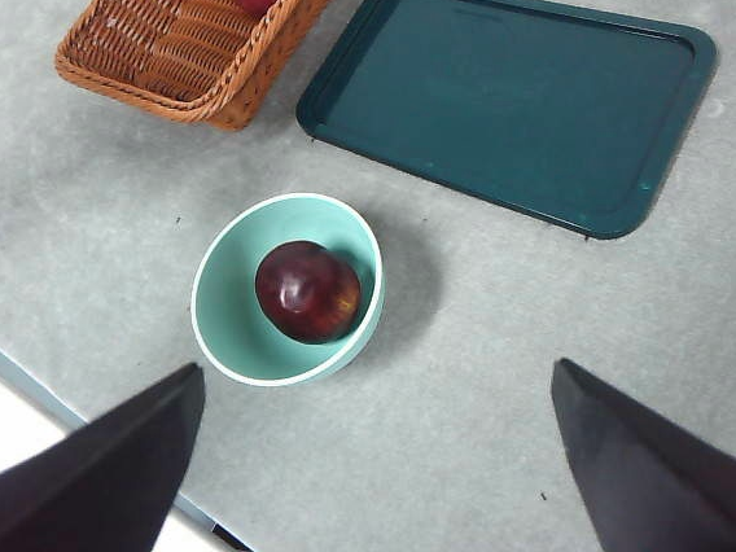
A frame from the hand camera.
Horizontally in the image, the dark green tray located at (547, 110) is, relative to the round mint-green ceramic bowl located at (236, 337), to the right.
Toward the round mint-green ceramic bowl located at (236, 337), the dark green tray located at (547, 110) must move in the image in this vertical direction: down.
